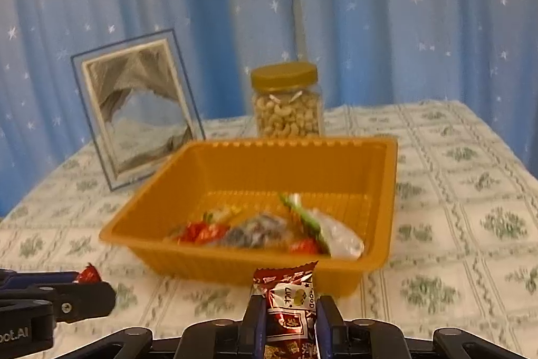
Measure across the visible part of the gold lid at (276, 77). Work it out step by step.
Physical size ≈ 9.1 cm
Edges: (251, 81), (317, 71)
Size in the image = sqrt((317 - 251)^2 + (81 - 71)^2) = 67 px
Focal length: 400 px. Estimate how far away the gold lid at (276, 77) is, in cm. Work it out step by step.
Distance from the camera = focal length * physical size / size in the image = 400 * 9.1 / 67 = 54.3 cm
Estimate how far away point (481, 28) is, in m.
0.741
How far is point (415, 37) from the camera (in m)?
0.730
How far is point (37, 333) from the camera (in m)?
0.113
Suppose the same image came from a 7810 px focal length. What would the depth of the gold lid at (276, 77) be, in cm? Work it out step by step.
Distance from the camera = focal length * physical size / size in the image = 7810 * 9.1 / 67 = 1060.8 cm
